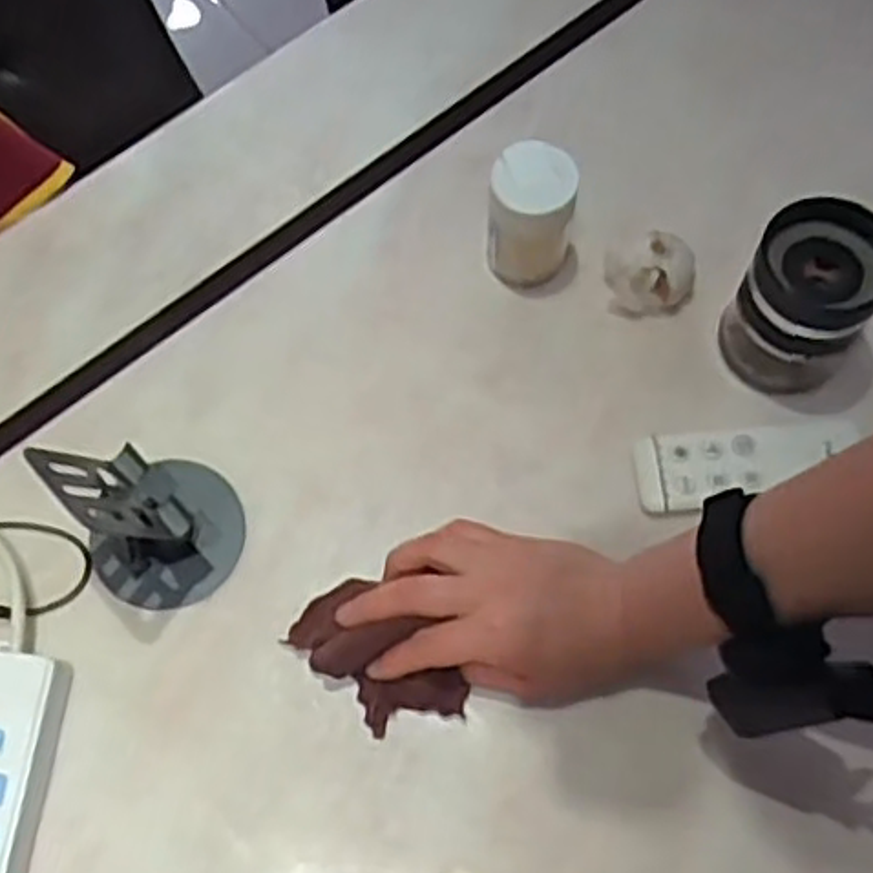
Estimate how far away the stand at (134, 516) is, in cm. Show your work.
Endpoints: (25, 449), (234, 567)
Real size ≈ 12.5 cm
Size in the image = √((234 - 25)² + (567 - 449)²) = 240 px
Focal length ≈ 1070 px
Depth = focal length · real size / size in the image = 1070 · 12.5 / 240 = 55.7 cm
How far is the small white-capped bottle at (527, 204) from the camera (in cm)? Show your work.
Endpoints: (541, 140), (516, 287)
Real size ≈ 8.9 cm
Size in the image = √((541 - 516)² + (287 - 140)²) = 149 px
Depth = focal length · real size / size in the image = 1070 · 8.9 / 149 = 63.9 cm
